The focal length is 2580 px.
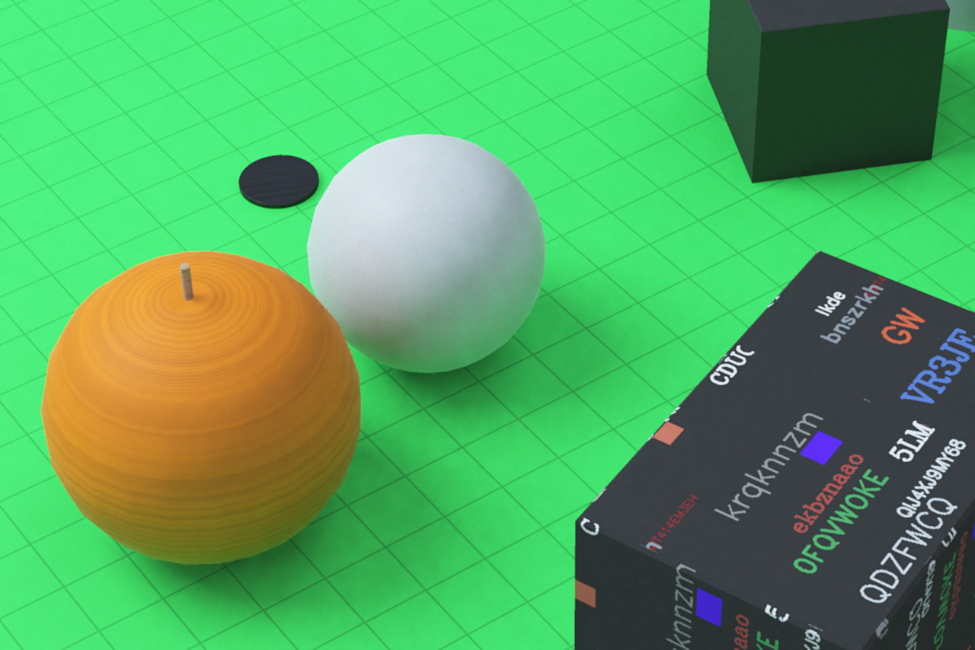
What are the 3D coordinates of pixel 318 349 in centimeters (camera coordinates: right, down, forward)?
(-4.2, 0.6, 64.9)

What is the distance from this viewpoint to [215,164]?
0.807 meters

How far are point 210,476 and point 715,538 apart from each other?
208mm

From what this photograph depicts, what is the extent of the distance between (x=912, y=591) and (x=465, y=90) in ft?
1.359

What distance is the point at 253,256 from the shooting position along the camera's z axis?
0.773 metres

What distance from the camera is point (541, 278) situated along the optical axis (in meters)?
0.716

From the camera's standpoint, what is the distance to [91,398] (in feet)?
2.090

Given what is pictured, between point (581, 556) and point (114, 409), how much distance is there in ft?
0.661

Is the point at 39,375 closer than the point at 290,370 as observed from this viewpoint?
No

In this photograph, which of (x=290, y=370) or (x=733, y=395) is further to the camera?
(x=290, y=370)

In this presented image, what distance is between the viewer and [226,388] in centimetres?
63.1

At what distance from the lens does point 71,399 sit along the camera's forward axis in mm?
642

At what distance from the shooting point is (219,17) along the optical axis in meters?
0.867

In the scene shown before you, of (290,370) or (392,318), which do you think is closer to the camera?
(290,370)

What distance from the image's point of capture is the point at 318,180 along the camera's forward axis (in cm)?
79.8

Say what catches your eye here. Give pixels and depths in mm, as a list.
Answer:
- cube (827, 81): 773 mm
- ball (426, 253): 688 mm

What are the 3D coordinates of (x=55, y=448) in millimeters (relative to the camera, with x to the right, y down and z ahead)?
(-109, 31, 651)

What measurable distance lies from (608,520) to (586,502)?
0.236 m
